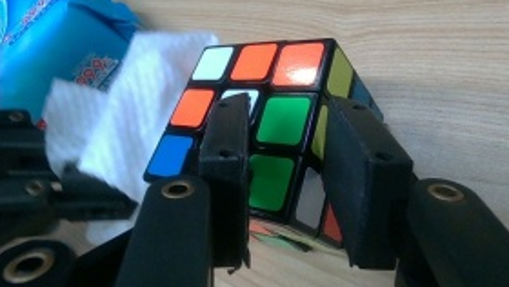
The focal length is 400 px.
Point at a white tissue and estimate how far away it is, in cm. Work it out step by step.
Location: (106, 128)
Opposite edges: (83, 171), (149, 34)
Apparent size = sqrt((149 - 83)^2 + (171 - 34)^2) = 152 px
Actual size ≈ 6.0 cm
Distance = focal length * actual size / apparent size = 400 * 6.0 / 152 = 15.8 cm
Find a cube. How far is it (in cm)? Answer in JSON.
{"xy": [289, 73], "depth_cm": 10.7}
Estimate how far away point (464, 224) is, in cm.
6.1
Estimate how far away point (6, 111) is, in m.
0.16
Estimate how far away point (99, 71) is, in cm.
24.6
